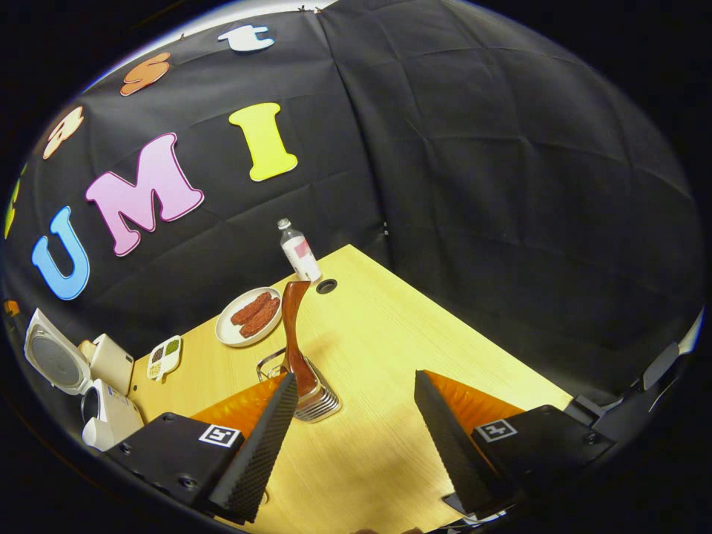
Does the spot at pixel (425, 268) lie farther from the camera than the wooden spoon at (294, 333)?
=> yes
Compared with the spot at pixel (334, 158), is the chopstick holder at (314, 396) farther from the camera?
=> no
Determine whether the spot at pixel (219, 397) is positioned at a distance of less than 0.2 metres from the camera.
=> no
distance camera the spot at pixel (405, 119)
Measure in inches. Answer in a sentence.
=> Looking through the camera, the spot at pixel (405, 119) is about 23.2 inches away.
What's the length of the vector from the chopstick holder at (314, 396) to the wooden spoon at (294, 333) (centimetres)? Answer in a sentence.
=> A straight line from the chopstick holder at (314, 396) to the wooden spoon at (294, 333) would be 9.3 centimetres long.
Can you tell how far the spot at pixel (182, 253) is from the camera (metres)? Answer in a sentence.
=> The distance from the camera to the spot at pixel (182, 253) is 0.587 metres.
